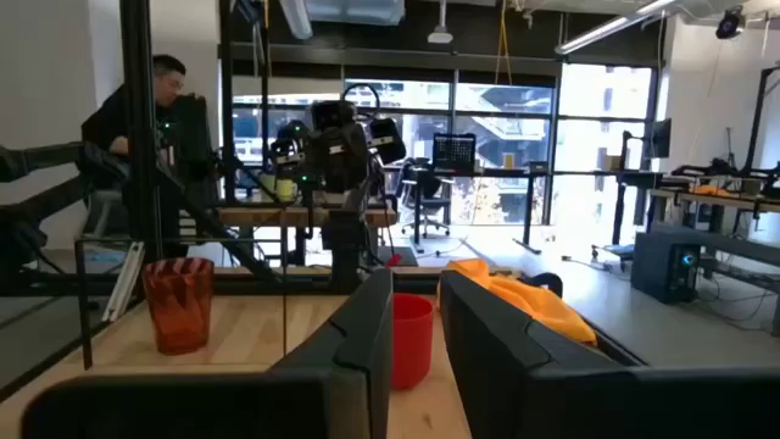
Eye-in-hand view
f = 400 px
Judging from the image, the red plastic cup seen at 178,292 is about 12.6 centimetres long.
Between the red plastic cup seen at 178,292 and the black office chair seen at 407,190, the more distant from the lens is the black office chair.
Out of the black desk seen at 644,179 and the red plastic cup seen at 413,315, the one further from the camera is the black desk.
